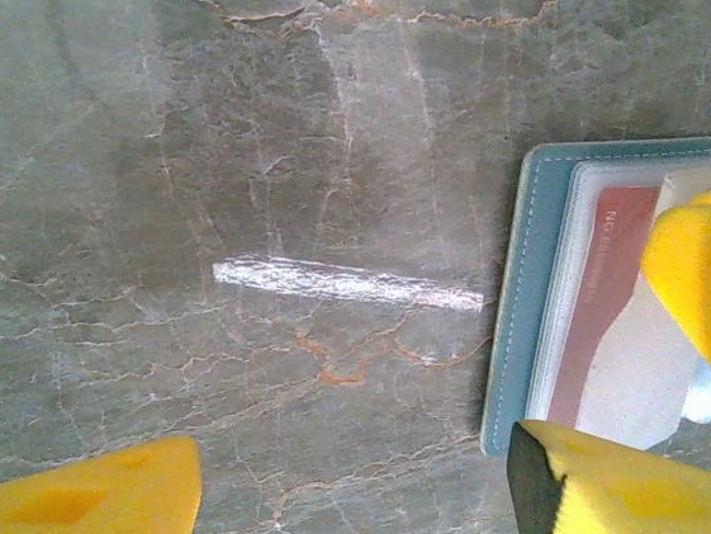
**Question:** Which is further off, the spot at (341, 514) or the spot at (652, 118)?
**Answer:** Given the spot at (341, 514) and the spot at (652, 118), the farther one from the lens is the spot at (341, 514).

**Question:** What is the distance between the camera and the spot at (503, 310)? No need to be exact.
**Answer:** The depth of the spot at (503, 310) is 6 inches.

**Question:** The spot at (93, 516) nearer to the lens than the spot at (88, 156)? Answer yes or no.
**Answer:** yes

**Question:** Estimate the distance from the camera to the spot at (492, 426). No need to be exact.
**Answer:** The spot at (492, 426) has a depth from the camera of 6 inches.

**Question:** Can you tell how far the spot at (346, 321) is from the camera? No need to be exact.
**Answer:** The estimated depth of the spot at (346, 321) from the camera is 6 inches.

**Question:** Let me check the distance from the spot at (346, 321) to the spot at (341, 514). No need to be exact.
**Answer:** The segment joining the spot at (346, 321) and the spot at (341, 514) has a length of 3 inches.

